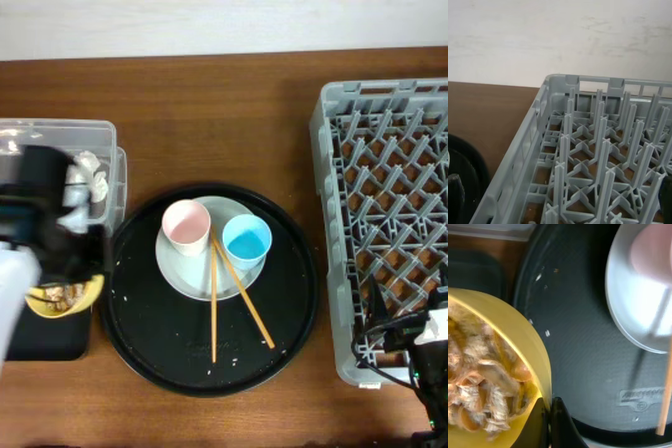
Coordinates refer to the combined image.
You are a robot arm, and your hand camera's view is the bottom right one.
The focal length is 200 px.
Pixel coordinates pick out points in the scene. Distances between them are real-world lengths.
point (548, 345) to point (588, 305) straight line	6.5 cm.
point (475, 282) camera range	20.8 cm.
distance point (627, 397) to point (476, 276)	24.7 cm.
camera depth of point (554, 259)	21.4 cm.
